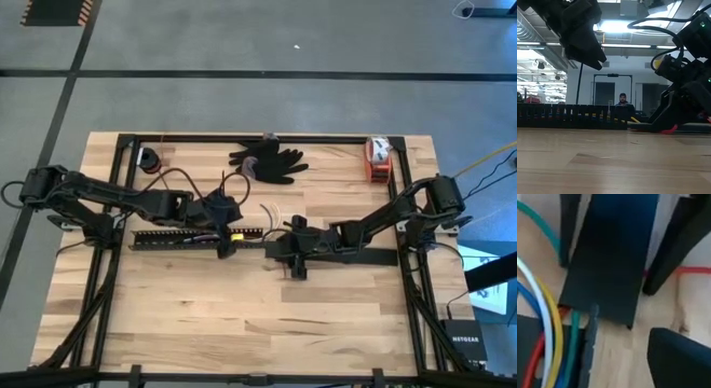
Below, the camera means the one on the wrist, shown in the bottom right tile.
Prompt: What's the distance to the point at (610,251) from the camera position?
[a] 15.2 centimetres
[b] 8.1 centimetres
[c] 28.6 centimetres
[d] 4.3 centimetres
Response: [c] 28.6 centimetres

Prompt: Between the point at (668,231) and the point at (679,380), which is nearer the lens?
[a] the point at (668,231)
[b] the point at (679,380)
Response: [b] the point at (679,380)

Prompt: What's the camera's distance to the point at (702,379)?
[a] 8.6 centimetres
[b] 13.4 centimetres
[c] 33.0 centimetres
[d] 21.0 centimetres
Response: [a] 8.6 centimetres

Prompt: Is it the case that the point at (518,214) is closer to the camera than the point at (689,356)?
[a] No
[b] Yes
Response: [a] No

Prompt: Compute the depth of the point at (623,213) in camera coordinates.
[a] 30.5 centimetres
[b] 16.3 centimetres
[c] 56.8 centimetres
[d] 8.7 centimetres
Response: [a] 30.5 centimetres

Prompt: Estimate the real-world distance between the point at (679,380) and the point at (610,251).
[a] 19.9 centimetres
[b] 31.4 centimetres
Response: [a] 19.9 centimetres

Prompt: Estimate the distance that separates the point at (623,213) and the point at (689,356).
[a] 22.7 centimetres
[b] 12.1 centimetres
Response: [a] 22.7 centimetres

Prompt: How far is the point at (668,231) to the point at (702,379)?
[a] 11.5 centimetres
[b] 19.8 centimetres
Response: [b] 19.8 centimetres

